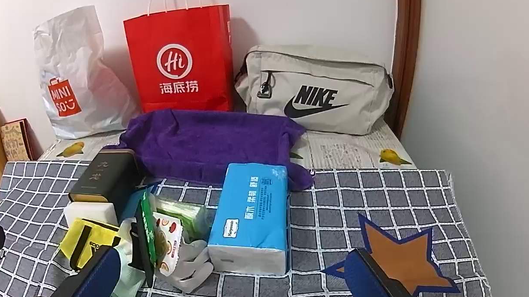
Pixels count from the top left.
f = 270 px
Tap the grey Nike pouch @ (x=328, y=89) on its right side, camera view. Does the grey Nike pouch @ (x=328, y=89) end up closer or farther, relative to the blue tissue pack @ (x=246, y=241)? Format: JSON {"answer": "closer"}
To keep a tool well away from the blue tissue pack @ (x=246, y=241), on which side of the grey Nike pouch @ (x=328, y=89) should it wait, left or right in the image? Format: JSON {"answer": "right"}
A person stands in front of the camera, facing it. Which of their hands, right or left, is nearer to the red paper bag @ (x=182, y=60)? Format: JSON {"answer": "right"}
